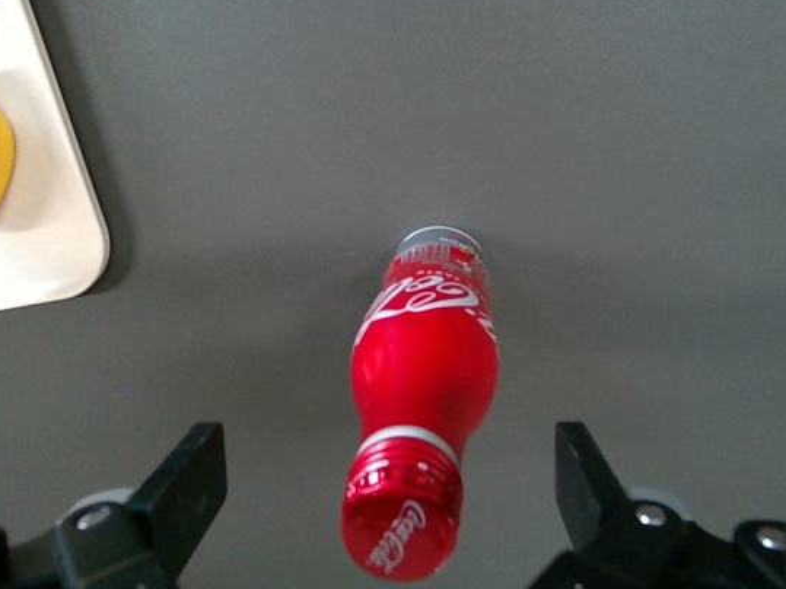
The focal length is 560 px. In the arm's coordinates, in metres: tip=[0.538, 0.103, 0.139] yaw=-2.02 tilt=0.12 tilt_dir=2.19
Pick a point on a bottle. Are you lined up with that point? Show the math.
Bottle: at (423, 356)
Where the gripper would land: (384, 432)
Offset right in the image ≈ 0.011 m
Offset up in the image ≈ 0.020 m
Image right, in the arm's axes = (cos(yaw), sin(yaw)) = (cos(-2.02), sin(-2.02)) = (-0.434, -0.901)
Image up, in the arm's axes = (-sin(yaw), cos(yaw)) = (0.901, -0.434)
Move = offset right · image right + offset up · image up = 0.011 · (-0.434, -0.901) + 0.020 · (0.901, -0.434) = (0.013, -0.019) m
Target = tip + move = (0.538, 0.103) + (0.013, -0.019) = (0.551, 0.084) m
Distance to move = √(0.013² + (-0.019)²) = 0.023 m
Lined up (within 0.02 m)? 0.023 ≥ 0.02, so no
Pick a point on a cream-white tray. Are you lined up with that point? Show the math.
Cream-white tray: at (38, 250)
Where the gripper would land: (384, 432)
Offset right in the image ≈ -0.200 m
Offset up in the image ≈ 0.019 m
Image right, in the arm's axes = (cos(yaw), sin(yaw)) = (cos(-2.02), sin(-2.02)) = (-0.434, -0.901)
Image up, in the arm's axes = (-sin(yaw), cos(yaw)) = (0.901, -0.434)
Move = offset right · image right + offset up · image up = -0.200 · (-0.434, -0.901) + 0.019 · (0.901, -0.434) = (0.104, 0.172) m
Target = tip + move = (0.538, 0.103) + (0.104, 0.172) = (0.642, 0.275) m
Distance to move = √(0.104² + 0.172²) = 0.201 m
Lined up (within 0.02 m)? 0.201 ≥ 0.02, so no
